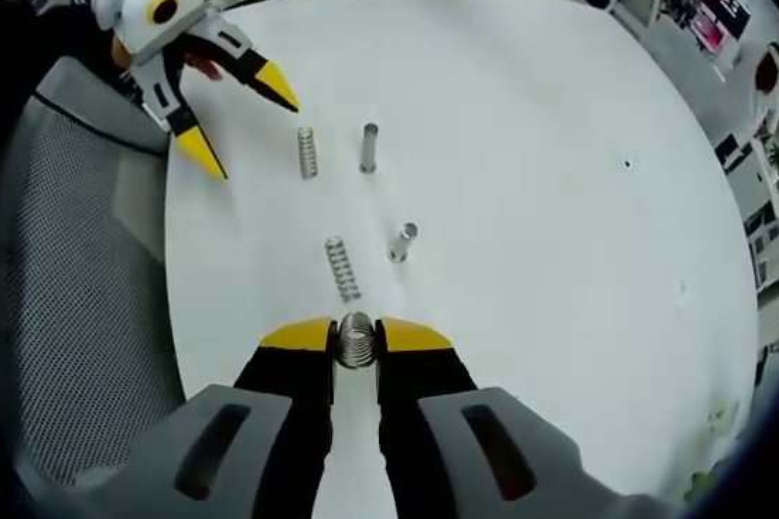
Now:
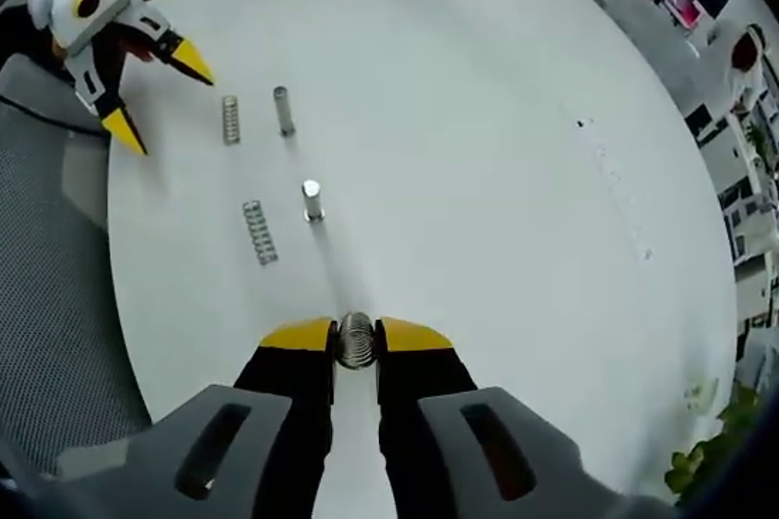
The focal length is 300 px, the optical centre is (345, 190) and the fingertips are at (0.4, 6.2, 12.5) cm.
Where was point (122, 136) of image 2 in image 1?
[199, 156]
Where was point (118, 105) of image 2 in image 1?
[194, 122]
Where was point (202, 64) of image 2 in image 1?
[288, 89]
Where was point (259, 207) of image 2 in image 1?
[341, 245]
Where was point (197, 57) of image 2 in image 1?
[281, 81]
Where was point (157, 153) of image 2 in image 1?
[230, 178]
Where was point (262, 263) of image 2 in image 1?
[345, 300]
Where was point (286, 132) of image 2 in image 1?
[365, 169]
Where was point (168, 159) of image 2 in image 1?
[237, 185]
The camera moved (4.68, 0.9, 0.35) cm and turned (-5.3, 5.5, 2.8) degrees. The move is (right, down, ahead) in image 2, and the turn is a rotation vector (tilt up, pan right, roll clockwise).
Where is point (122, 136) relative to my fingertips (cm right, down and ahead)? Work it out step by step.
Match in image 1: (199, 156)
Lens distortion: too large to triangulate
Depth ≈ 19.4 cm
Right of the camera ≈ -18.3 cm
Down from the camera ≈ -4.5 cm
Offset = (right, down, depth) − fingertips = (-18.3, -4.5, 19.4) − (0.4, 6.2, 12.5) = (-18.7, -10.7, 6.9) cm
Would the fingertips close on that exact spot? no
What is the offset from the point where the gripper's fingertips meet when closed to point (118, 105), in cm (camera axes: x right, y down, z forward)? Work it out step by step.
Match in image 1: (194, 122)
Lens distortion: too large to triangulate
Depth ≈ 18.9 cm
Right of the camera ≈ -18.9 cm
Down from the camera ≈ -7.1 cm
Offset = (right, down, depth) − fingertips = (-18.9, -7.1, 18.9) − (0.4, 6.2, 12.5) = (-19.3, -13.3, 6.4) cm
Would the fingertips close on that exact spot? no
